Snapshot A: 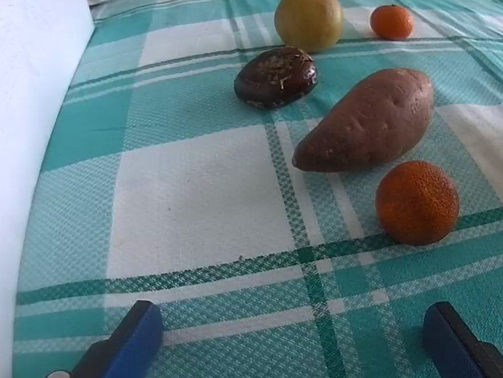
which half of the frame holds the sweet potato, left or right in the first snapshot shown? Right
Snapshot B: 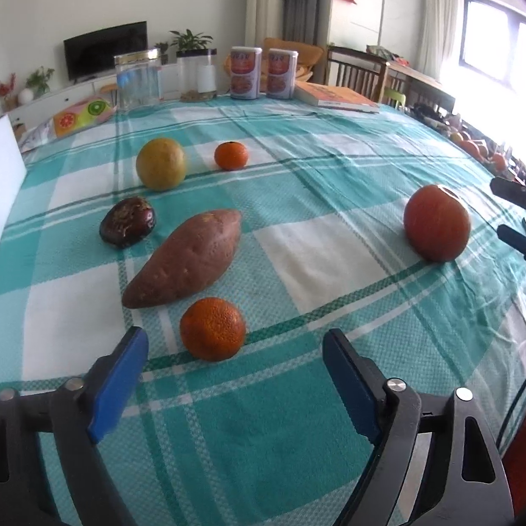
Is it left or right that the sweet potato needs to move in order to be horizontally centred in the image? Right
